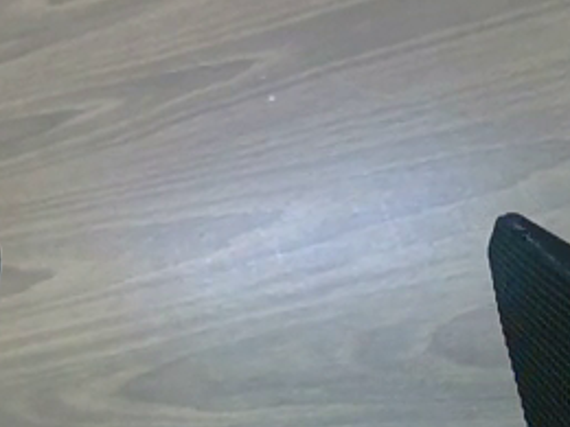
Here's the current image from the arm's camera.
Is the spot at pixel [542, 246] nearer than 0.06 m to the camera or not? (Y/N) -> N.
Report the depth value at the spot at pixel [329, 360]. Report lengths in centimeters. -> 38.4 cm.
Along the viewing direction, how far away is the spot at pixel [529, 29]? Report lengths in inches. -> 13.7 in.
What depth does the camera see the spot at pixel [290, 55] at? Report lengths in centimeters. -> 39.4 cm.
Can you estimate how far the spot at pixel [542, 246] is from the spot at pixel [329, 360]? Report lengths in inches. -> 10.4 in.
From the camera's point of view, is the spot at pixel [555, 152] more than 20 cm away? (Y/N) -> Y.
